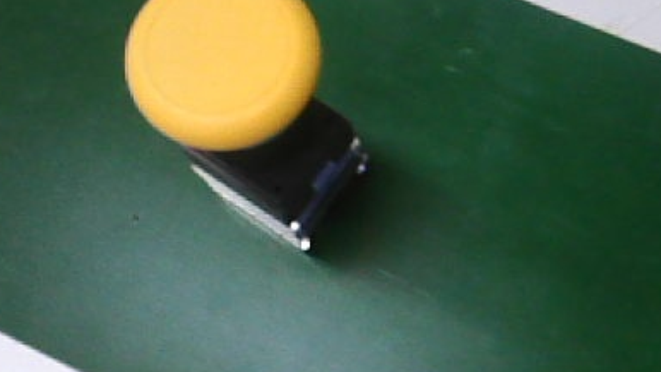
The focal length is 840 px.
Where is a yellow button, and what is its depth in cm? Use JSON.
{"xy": [223, 47], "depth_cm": 15.5}
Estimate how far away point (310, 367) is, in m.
0.221
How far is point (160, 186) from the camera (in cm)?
23.6
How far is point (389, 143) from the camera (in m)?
0.234
